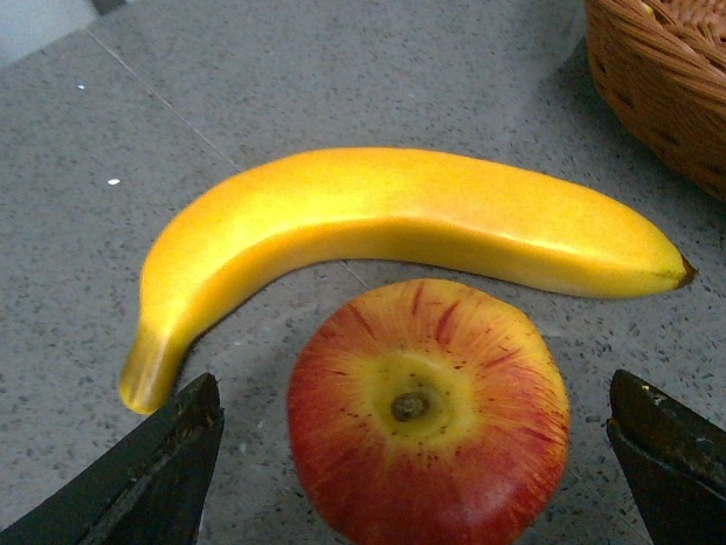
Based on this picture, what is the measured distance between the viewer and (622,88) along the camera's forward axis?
0.609 ft

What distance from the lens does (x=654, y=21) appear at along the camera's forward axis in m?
0.15

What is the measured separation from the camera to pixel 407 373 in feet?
0.32

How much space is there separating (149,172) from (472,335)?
186 mm

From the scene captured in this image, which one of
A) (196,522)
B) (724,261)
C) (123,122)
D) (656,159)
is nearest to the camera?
(196,522)

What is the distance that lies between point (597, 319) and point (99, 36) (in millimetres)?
318

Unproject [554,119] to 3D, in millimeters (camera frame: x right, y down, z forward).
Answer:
(92, -73, 224)

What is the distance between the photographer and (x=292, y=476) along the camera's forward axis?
150 mm

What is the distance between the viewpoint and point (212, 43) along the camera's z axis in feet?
0.90

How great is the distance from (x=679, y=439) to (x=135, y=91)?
0.928 feet

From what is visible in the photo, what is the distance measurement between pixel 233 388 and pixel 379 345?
0.282 feet

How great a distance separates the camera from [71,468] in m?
0.15

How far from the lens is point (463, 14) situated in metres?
0.28

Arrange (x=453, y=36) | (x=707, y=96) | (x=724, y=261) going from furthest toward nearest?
1. (x=453, y=36)
2. (x=724, y=261)
3. (x=707, y=96)

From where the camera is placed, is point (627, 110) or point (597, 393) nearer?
point (597, 393)

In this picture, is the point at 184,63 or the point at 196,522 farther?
the point at 184,63

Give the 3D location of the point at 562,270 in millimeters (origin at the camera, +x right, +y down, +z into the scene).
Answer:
(66, -1, 154)

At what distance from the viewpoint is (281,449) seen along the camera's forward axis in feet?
0.51

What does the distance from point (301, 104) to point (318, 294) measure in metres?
0.11

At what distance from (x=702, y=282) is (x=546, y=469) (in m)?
0.13

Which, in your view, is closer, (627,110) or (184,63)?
(627,110)

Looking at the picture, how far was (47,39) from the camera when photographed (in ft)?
0.92

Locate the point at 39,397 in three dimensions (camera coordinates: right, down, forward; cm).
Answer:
(-11.7, 4.5, 16.7)
